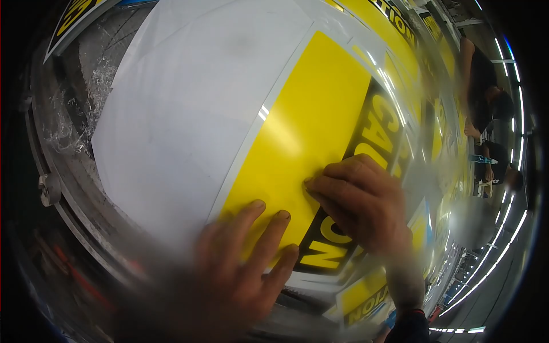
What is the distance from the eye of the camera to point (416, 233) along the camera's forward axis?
12.06 inches

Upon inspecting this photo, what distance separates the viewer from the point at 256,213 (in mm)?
176

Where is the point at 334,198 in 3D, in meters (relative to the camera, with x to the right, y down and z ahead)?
(0.063, 0.025, 0.162)

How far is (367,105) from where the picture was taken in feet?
0.710

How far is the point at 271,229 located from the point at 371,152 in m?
0.185

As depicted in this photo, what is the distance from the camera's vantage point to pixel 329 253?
0.237 meters

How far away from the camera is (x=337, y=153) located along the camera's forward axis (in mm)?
214

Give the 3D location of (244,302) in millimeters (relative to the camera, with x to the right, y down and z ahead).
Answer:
(-22, 114, 122)

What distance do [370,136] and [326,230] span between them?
6.01 inches

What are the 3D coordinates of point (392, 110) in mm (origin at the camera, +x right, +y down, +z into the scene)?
(214, -109, 236)

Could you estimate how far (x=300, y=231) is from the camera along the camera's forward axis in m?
0.215

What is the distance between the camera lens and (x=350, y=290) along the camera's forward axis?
0.268m

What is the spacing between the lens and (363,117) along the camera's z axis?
217 mm

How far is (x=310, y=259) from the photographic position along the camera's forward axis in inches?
8.96

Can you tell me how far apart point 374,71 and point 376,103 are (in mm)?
59
